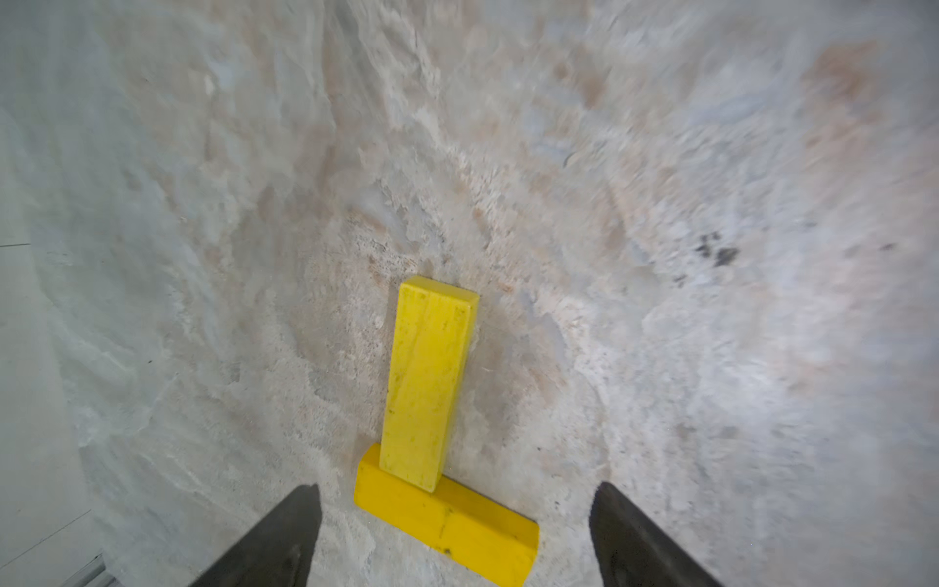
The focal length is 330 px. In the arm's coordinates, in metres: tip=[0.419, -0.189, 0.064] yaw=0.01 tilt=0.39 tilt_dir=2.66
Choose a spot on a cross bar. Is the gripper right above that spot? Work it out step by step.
Cross bar: at (446, 527)
Going straight down, the gripper lands at: (492, 407)
Error right in the picture ≈ -0.017 m
Error up in the picture ≈ -0.052 m
Picture right, in the arm's axes = (cos(yaw), sin(yaw)) = (cos(0.01), sin(0.01)) = (1.000, 0.010)
Picture up, in the arm's axes = (-sin(yaw), cos(yaw)) = (-0.010, 1.000)
Move = error right * picture right + error up * picture up = -0.017 * (1.000, 0.010) + (-0.052) * (-0.010, 1.000) = (-0.016, -0.052) m
Goal = tip + move = (0.419, -0.189) + (-0.016, -0.052) = (0.403, -0.241) m
Distance to move = sqrt((-0.016)^2 + (-0.052)^2) = 0.054 m
Lined up (within 0.02 m)? 0.054 >= 0.02, so no
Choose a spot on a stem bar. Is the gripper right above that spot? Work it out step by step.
Stem bar: at (429, 380)
Going straight down, the gripper lands at: (492, 407)
Error right in the picture ≈ -0.022 m
Error up in the picture ≈ 0.015 m
Picture right, in the arm's axes = (cos(yaw), sin(yaw)) = (cos(0.01), sin(0.01)) = (1.000, 0.010)
Picture up, in the arm's axes = (-sin(yaw), cos(yaw)) = (-0.010, 1.000)
Move = error right * picture right + error up * picture up = -0.022 * (1.000, 0.010) + 0.015 * (-0.010, 1.000) = (-0.022, 0.015) m
Goal = tip + move = (0.419, -0.189) + (-0.022, 0.015) = (0.397, -0.174) m
Distance to move = sqrt((-0.022)^2 + 0.015^2) = 0.027 m
Lined up (within 0.02 m)? 0.027 >= 0.02, so no
